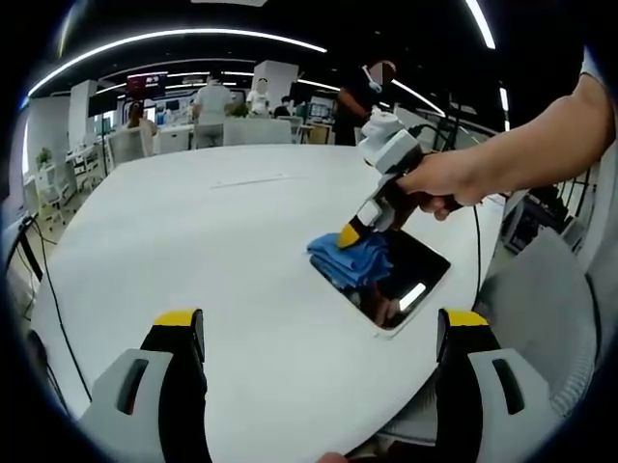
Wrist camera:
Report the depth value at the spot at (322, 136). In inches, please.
164.4 inches.

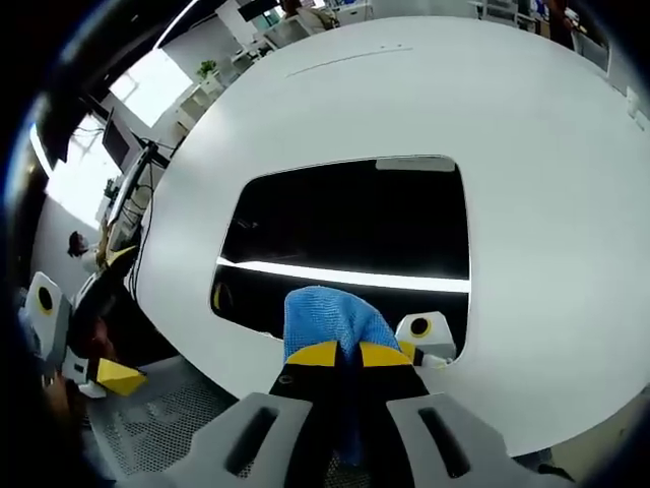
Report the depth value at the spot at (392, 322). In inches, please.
4.9 inches.

